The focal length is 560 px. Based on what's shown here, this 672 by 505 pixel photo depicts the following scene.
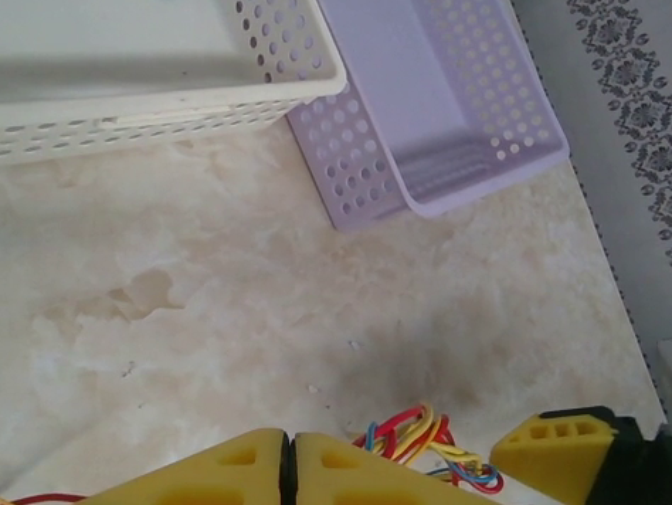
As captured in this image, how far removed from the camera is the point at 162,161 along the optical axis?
0.349m

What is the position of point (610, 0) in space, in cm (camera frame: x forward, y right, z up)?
(74.5, 35.0, 32.3)

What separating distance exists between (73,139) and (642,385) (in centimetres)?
65.6

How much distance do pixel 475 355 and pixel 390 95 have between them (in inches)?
9.65

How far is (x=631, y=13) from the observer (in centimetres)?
72.9

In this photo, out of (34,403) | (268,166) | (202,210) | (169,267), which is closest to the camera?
(34,403)

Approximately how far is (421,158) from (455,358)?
0.181m

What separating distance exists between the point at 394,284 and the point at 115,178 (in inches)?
9.09

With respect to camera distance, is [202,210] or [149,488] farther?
[202,210]

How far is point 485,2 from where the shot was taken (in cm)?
54.5

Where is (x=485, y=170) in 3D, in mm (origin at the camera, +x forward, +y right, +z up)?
(556, 144, 79)

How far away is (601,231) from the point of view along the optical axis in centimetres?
78.2

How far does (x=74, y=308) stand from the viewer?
288 mm

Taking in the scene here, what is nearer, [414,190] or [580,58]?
[414,190]

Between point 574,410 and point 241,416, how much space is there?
0.192 metres

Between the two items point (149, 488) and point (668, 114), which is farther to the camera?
point (668, 114)

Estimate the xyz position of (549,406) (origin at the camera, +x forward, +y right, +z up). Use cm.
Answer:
(53.8, 19.8, -14.4)

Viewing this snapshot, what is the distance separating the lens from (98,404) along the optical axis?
0.282m

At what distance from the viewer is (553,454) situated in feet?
1.012

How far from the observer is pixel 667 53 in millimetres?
706

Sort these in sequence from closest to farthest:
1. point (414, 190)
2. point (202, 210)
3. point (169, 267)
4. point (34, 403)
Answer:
1. point (34, 403)
2. point (169, 267)
3. point (202, 210)
4. point (414, 190)

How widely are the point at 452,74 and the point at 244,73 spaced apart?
26.2 centimetres

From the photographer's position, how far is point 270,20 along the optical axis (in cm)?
38.7
